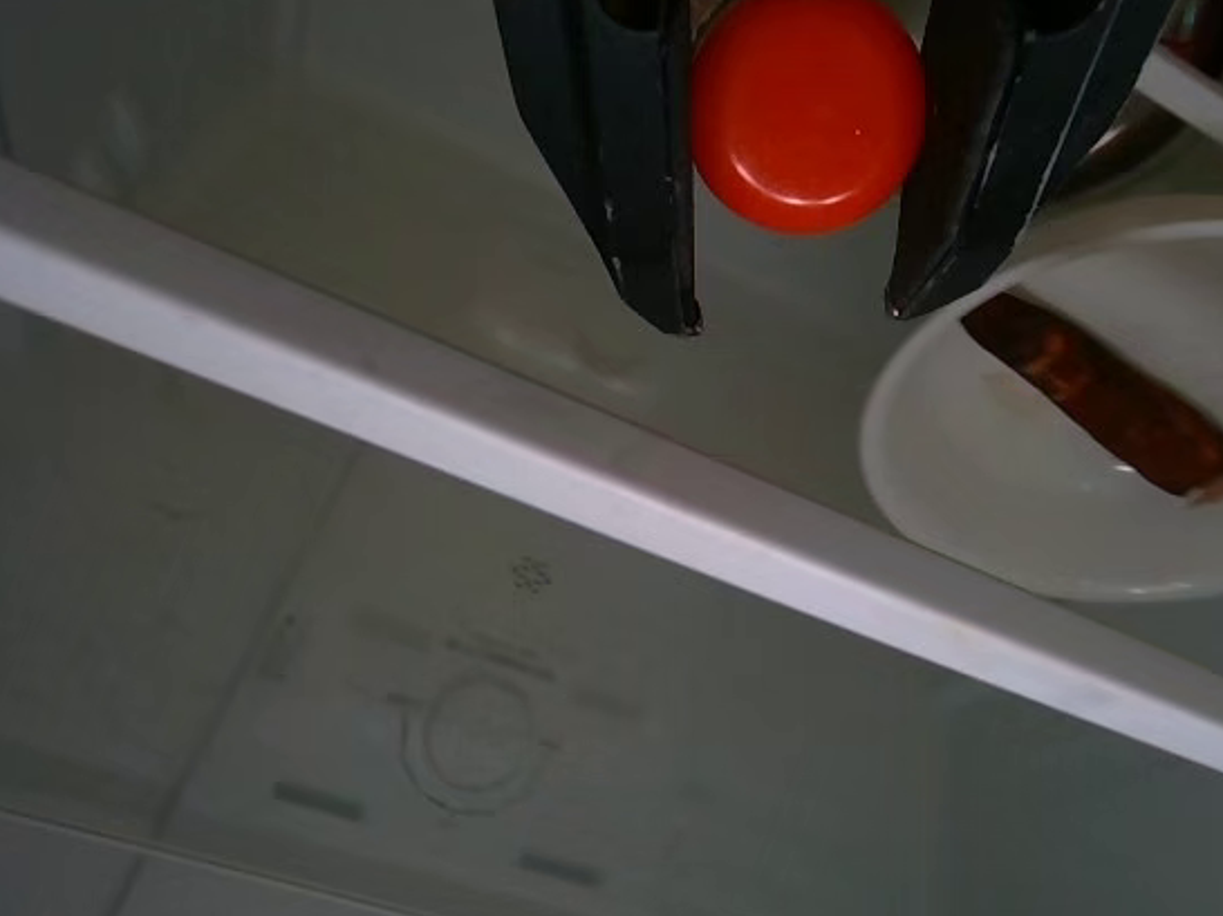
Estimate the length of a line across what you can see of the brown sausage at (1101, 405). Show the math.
Physical span: about 2.4 cm
Edges: (1085, 429), (1132, 364)
Apparent span = sqrt((1132 - 1085)^2 + (429 - 364)^2) = 80 px
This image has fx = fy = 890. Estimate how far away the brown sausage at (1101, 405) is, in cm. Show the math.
Distance from the camera = focal length * physical span / apparent span = 890 * 2.4 / 80 = 26.7 cm
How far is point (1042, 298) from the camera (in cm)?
24.3
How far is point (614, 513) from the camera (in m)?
0.139
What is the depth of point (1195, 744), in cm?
16.7
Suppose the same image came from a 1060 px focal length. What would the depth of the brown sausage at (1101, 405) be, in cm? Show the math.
Distance from the camera = focal length * physical span / apparent span = 1060 * 2.4 / 80 = 31.8 cm
